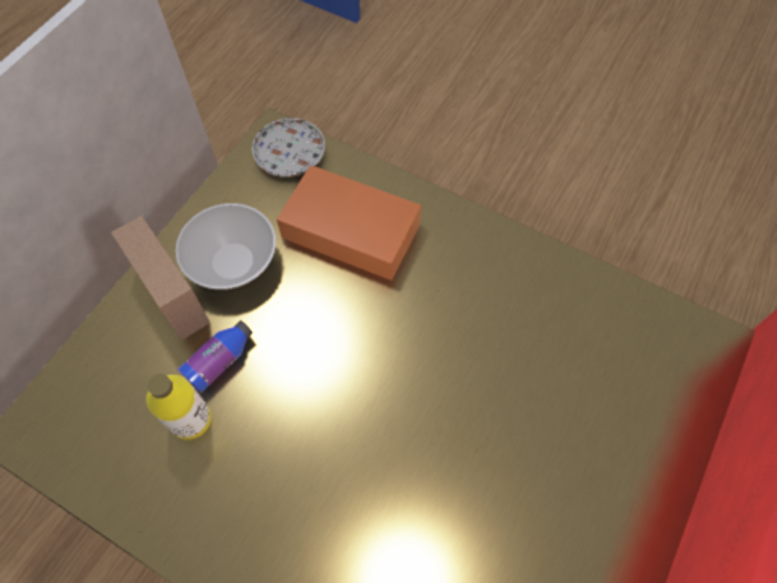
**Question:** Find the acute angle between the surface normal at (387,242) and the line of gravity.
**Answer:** 0 deg

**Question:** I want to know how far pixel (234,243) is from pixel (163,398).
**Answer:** 0.349 m

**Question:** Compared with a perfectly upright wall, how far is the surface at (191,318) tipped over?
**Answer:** 0 deg

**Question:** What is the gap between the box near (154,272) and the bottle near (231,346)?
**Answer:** 0.037 m

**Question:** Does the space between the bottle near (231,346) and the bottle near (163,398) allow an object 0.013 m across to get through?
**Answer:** No

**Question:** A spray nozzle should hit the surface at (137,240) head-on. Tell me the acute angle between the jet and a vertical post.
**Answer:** 0 deg

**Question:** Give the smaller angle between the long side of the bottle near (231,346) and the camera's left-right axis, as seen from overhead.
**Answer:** 49 deg

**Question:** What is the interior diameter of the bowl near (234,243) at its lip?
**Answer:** 0.154 m

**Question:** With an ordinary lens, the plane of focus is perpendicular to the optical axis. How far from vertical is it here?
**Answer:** 62 deg

